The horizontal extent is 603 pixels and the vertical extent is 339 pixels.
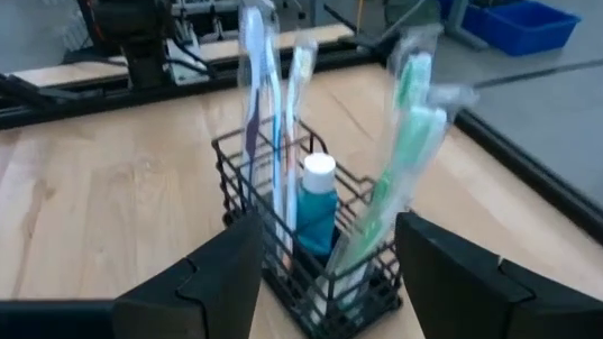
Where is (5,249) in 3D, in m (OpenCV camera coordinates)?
(-0.271, 0.074, 0.322)

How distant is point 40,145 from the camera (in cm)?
44.0

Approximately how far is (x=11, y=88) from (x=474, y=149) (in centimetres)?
57.8

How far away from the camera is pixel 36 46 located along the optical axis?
8.452 ft

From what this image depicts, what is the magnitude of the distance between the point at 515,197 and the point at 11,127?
619 millimetres

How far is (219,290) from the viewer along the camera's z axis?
64 millimetres

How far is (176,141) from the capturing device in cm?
44.6

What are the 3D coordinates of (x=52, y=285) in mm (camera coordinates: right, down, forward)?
(-208, 97, 296)

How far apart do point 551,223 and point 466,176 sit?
3.50 inches

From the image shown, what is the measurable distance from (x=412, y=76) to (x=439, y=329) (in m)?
0.146

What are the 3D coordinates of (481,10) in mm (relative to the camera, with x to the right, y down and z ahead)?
(1343, -1189, 2693)

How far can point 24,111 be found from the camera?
464mm

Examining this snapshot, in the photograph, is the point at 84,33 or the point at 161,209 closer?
the point at 161,209

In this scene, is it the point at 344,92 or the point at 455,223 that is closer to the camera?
the point at 455,223

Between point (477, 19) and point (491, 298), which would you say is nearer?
point (491, 298)

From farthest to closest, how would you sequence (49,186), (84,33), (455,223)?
(84,33) > (49,186) > (455,223)

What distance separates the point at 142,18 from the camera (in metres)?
0.436

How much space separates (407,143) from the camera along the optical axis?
0.157m

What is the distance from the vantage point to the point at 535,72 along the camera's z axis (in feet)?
7.945

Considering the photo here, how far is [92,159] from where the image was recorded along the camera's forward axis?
0.420 m

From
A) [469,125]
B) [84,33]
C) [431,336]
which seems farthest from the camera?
[84,33]

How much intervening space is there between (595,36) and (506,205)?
135.91 inches

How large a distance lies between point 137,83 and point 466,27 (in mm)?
2975
